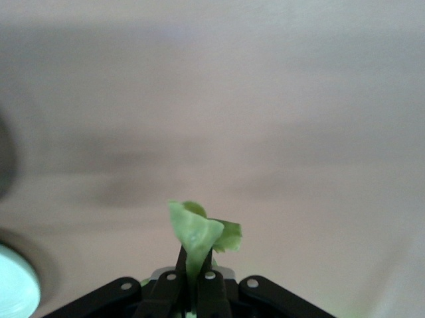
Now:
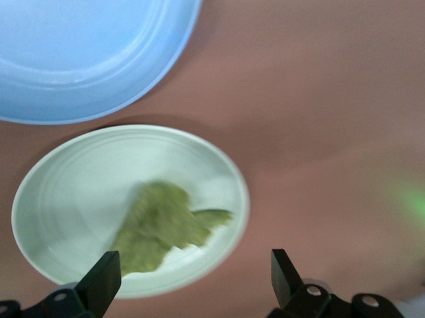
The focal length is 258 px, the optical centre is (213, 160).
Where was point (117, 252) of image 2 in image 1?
on the gripper
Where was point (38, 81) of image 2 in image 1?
out of view
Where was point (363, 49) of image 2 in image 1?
[144, 212]
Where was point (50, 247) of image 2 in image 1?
out of view
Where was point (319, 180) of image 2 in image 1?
hidden
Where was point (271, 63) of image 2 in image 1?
[68, 208]
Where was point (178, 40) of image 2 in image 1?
out of view
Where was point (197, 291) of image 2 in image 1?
out of view
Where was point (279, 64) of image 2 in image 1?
[75, 210]
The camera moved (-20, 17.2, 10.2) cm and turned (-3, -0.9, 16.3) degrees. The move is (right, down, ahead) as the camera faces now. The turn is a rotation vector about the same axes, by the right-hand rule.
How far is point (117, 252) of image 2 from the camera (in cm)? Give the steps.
Match in image 1: it moves with the camera, so can't triangulate
Depth ≈ 14.7 cm
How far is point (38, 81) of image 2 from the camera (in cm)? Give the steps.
Match in image 1: out of view, so can't triangulate
Depth ≈ 17.3 cm
